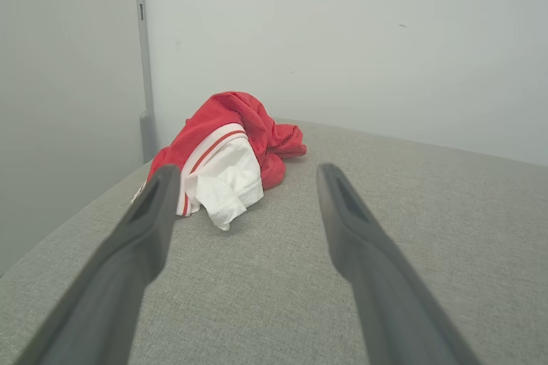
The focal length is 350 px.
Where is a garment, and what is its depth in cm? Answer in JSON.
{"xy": [229, 148], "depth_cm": 35.0}
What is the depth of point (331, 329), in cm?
24.4
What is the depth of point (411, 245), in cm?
30.9
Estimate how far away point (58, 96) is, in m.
0.684
